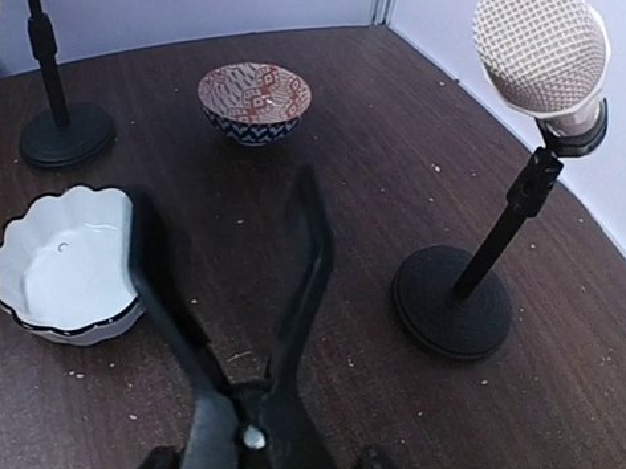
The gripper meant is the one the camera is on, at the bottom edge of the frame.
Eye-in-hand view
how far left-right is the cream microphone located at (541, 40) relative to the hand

3.2 inches right

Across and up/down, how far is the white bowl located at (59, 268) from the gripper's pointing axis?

6.6 inches left, 3.3 inches down

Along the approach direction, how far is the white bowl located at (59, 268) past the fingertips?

9.4 inches

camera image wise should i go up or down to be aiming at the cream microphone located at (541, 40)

up

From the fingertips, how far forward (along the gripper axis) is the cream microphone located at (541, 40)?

2.3 inches

